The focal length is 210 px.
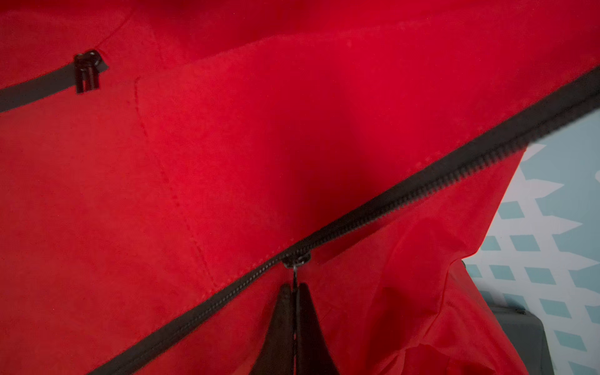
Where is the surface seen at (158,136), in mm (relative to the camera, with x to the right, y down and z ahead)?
(-49, -15, 75)

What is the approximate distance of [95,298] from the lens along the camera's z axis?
0.08m

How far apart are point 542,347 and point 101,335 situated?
0.62 metres

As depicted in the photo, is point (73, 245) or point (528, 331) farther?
point (528, 331)

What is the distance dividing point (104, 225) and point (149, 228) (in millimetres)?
17

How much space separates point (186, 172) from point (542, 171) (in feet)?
1.62

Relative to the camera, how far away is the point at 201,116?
76 mm

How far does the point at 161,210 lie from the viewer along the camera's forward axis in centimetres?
7.5

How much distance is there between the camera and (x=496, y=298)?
44.1 cm

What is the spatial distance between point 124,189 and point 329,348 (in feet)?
0.51

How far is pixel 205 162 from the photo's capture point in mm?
75

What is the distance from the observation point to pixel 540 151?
31.9 cm

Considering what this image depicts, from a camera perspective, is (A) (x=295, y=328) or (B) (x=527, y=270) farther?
(B) (x=527, y=270)

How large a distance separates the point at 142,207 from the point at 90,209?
0.02 meters

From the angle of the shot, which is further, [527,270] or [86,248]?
[527,270]

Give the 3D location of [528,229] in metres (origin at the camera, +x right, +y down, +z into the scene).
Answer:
(0.405, 0.077, 0.363)

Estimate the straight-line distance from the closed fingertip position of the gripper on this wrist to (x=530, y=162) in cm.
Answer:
44.8

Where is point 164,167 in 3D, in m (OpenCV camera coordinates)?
(-0.046, -0.005, 0.074)

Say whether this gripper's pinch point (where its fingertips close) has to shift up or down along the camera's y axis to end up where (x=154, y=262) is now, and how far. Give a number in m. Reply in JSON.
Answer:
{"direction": "up", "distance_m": 0.023}

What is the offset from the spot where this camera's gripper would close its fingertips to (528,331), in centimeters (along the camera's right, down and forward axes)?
(39.9, 18.9, 26.4)

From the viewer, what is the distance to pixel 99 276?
0.249 ft

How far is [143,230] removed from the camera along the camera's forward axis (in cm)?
7.5

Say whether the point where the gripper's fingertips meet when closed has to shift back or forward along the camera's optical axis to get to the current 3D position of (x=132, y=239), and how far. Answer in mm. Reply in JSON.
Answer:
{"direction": "back", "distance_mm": 19}

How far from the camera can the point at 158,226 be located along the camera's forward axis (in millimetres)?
75
